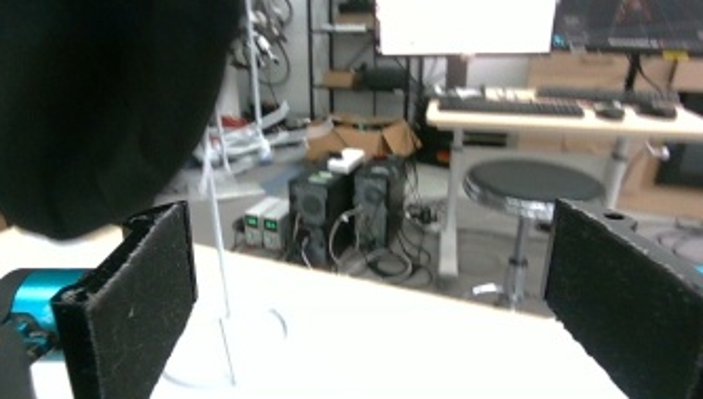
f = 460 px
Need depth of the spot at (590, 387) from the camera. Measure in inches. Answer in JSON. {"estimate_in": 16.2}
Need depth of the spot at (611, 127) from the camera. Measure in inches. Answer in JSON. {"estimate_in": 51.9}
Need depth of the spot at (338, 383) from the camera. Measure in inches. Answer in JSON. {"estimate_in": 16.1}
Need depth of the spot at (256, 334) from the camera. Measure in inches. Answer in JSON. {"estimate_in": 18.4}
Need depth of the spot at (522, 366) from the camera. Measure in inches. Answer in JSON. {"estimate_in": 17.1}
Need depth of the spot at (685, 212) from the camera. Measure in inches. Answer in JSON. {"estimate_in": 89.5}
